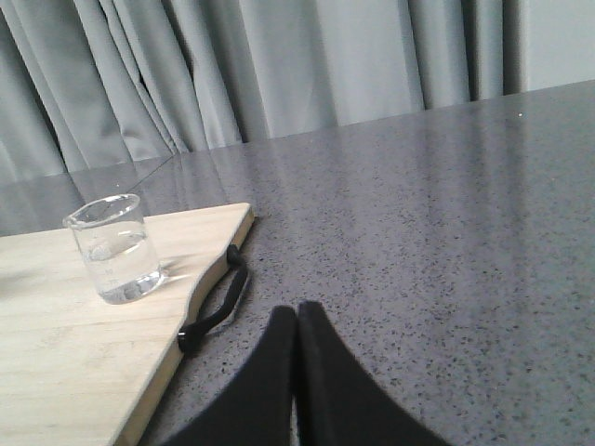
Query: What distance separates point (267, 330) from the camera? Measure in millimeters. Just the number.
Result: 98
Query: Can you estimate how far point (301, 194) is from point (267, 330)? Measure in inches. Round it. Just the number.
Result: 15
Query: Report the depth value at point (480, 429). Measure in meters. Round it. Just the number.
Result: 0.18
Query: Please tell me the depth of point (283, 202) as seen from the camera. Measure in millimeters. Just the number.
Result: 464
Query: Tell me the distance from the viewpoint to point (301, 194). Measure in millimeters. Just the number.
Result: 473
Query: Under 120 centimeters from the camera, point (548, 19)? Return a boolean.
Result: true
